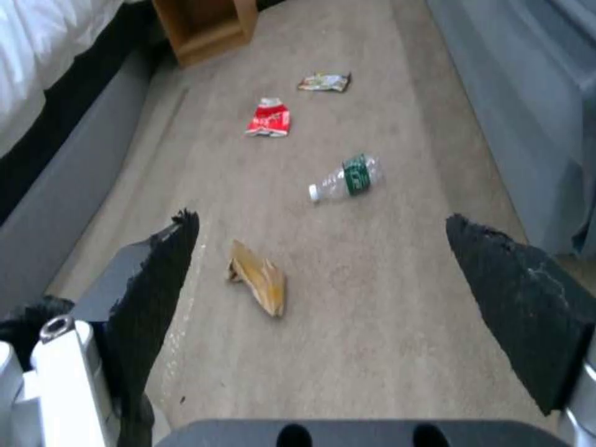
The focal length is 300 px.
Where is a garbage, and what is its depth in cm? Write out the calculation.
Location: (266, 280)
Edge pixels: (230, 254), (284, 300)
Size in pixels = √((284 − 230)² + (300 − 254)²) = 71 px
Actual size ≈ 15.5 cm
Distance from the camera = focal length × actual size ÷ size in pixels = 300 × 15.5 ÷ 71 = 65.5 cm
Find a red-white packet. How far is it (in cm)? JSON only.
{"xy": [270, 121], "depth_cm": 100.2}
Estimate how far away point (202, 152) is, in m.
1.077
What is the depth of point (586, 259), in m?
0.478
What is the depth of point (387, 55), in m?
1.033
